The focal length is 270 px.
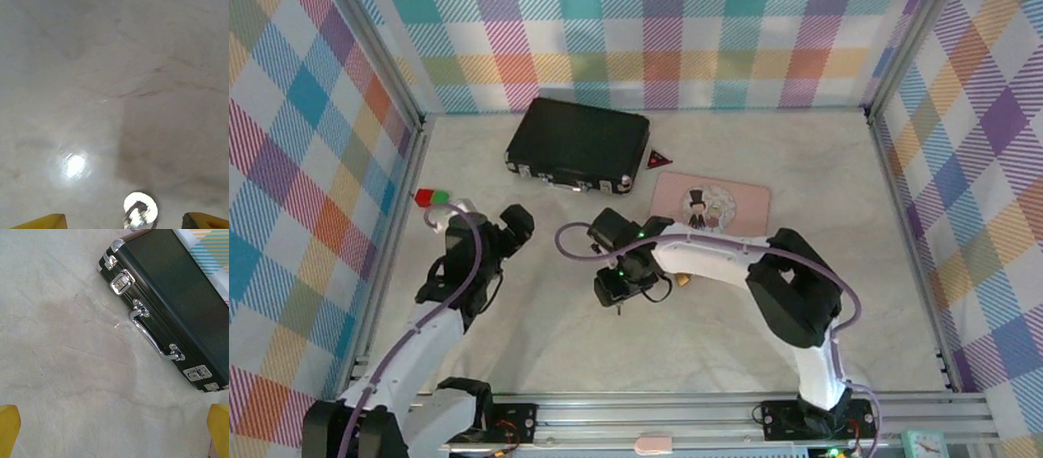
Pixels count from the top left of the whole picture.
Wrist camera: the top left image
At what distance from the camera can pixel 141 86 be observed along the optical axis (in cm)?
11.0

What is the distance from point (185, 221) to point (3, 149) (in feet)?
0.31

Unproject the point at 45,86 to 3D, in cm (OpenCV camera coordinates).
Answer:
(-3.1, -1.3, 12.2)

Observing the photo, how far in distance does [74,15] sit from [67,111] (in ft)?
0.13

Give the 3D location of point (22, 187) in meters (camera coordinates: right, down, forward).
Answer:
(-0.048, 0.038, 0.136)

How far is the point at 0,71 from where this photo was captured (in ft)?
0.42

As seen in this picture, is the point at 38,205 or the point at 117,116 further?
the point at 38,205

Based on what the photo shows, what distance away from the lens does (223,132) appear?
0.343 feet

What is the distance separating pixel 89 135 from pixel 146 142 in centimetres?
2.6

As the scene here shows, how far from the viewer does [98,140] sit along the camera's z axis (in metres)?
0.12

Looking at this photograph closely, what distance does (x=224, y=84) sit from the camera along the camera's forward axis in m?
0.10

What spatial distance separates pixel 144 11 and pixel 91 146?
2.41 inches

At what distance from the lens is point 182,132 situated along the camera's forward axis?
4.29 inches

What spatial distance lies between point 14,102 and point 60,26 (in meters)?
0.04

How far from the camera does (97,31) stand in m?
0.11

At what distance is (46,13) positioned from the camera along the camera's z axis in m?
0.12

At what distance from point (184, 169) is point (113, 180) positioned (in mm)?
33

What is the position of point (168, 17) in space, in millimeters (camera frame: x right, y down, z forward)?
(21, -37, 102)

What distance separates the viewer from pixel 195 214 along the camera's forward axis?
84 mm

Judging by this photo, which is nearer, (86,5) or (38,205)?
(86,5)

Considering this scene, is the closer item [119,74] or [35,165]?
[119,74]
